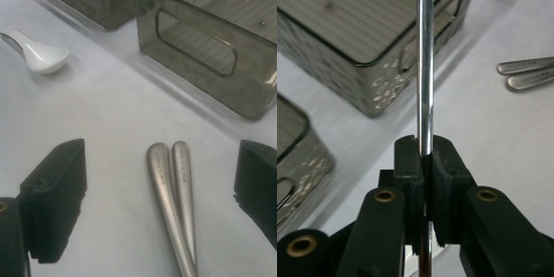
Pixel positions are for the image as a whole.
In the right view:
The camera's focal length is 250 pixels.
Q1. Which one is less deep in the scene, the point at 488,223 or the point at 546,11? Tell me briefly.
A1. The nearer one is the point at 488,223.

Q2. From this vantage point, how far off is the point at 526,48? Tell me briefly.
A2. The depth is 26.3 cm.

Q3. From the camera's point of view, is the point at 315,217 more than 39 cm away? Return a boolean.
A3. False

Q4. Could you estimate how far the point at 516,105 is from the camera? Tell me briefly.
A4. Close to 23.7 cm.

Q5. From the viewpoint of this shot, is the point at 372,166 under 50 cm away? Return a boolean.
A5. True

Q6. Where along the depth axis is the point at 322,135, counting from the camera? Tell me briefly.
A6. The depth is 21.4 cm.

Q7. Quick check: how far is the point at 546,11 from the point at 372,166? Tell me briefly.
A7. I get 25.5 cm.

